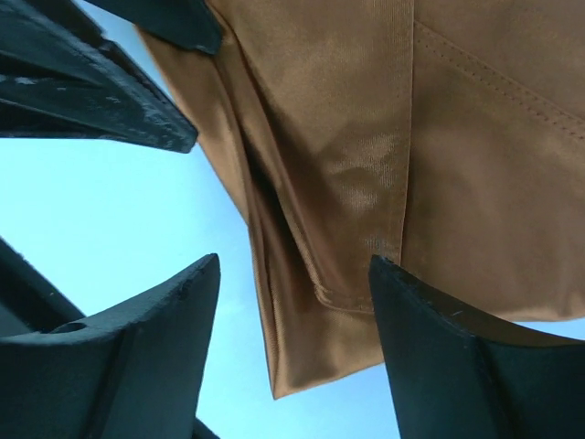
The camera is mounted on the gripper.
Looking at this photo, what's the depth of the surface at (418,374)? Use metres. Looks like 0.091 metres.
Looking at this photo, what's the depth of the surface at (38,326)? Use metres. Looks like 0.241 metres.
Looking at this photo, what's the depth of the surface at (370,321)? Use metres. Looks like 0.173 metres.
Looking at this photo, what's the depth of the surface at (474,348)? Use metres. Looks like 0.062 metres.
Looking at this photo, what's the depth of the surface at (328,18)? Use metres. Looks like 0.149 metres.
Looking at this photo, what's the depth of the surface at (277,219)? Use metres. Looks like 0.172 metres.
